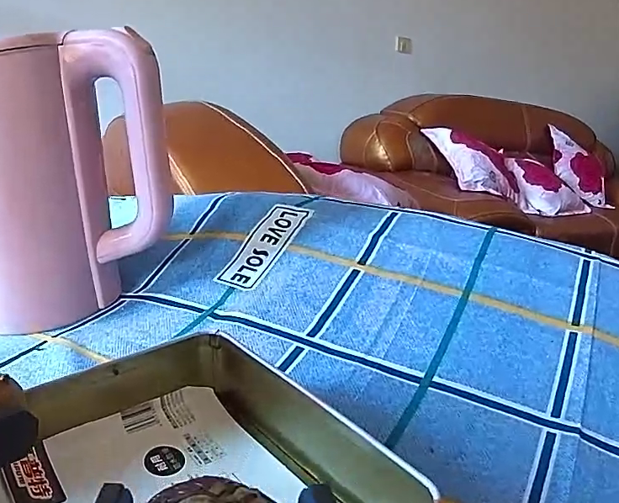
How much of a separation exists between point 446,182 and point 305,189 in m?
1.206

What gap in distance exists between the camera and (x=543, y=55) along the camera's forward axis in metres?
3.056

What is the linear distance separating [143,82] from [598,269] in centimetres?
33.2

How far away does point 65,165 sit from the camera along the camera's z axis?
32.1cm

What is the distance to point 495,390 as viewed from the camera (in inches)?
10.60

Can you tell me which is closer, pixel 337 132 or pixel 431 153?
pixel 431 153

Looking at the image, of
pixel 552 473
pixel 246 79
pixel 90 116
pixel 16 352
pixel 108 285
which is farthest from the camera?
pixel 246 79

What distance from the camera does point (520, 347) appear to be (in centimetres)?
29.4

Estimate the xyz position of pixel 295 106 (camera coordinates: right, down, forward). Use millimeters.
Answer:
(-46, -708, 2456)

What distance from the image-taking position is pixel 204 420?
0.246 m

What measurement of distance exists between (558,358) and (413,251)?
0.131 metres

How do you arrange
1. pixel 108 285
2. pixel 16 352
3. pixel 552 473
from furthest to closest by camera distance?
pixel 108 285
pixel 16 352
pixel 552 473

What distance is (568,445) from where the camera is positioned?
0.757ft

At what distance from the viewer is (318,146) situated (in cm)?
256.5

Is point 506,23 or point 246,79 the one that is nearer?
point 246,79

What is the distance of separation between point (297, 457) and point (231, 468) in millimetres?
31

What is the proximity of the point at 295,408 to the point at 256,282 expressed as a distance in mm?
166

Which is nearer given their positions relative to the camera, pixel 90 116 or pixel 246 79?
pixel 90 116

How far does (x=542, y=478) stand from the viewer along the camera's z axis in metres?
0.215

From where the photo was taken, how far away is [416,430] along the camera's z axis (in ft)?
0.814

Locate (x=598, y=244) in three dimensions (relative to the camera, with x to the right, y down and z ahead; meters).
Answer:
(1.412, -0.108, 2.247)

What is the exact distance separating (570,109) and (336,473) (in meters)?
3.770

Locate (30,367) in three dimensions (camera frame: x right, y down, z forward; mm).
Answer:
(-173, 68, 283)
